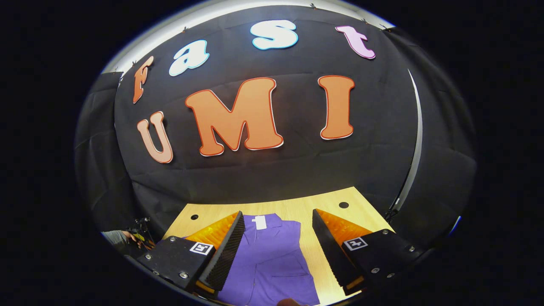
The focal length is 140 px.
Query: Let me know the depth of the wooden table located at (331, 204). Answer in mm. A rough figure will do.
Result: 635
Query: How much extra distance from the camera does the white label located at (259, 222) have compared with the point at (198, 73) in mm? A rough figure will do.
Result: 203
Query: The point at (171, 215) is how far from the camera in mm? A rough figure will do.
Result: 652
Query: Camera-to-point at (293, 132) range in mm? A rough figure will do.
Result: 501
